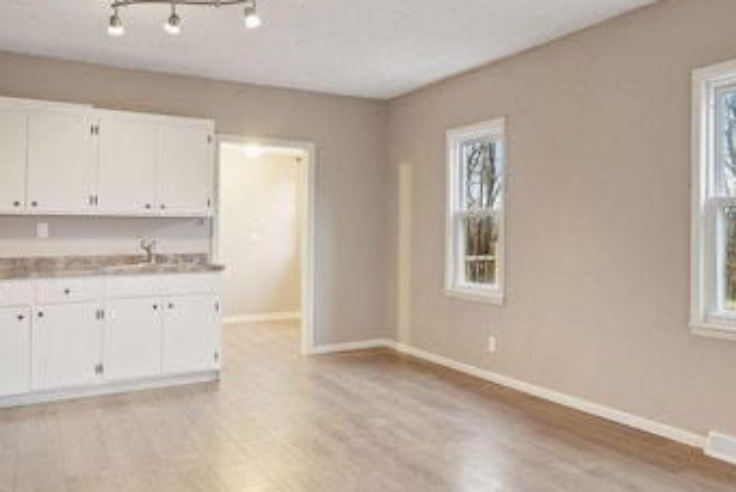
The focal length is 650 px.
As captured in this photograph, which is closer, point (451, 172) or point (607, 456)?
point (607, 456)

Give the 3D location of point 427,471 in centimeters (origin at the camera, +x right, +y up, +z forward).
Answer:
(33, -119, 341)

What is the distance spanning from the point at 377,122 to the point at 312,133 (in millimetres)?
767

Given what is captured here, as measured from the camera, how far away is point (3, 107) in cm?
535

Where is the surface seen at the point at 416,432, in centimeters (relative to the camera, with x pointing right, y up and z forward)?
(33, -118, 407)

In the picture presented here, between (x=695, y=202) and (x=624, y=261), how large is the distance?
0.67m

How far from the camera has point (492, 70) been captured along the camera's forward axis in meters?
5.38

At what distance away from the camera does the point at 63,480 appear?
361 cm

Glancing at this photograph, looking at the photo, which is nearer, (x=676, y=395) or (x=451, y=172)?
(x=676, y=395)

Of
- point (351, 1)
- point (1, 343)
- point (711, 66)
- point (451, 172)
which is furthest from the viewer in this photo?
point (451, 172)

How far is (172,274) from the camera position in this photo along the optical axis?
18.4 feet

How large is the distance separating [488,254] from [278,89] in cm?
266

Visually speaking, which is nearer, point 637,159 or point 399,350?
point 637,159

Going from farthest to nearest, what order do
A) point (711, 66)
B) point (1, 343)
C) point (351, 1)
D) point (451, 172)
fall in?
point (451, 172)
point (1, 343)
point (351, 1)
point (711, 66)

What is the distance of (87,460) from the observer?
12.8 ft

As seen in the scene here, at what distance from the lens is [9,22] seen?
16.1 feet

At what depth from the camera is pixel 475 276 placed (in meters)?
5.82

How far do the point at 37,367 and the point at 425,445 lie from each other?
3.02m

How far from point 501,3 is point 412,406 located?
111 inches

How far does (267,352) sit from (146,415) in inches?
88.7

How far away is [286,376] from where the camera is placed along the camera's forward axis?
579 centimetres

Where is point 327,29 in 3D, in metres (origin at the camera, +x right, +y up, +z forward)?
(-0.25, 1.52, 4.67)

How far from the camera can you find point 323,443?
3.95m
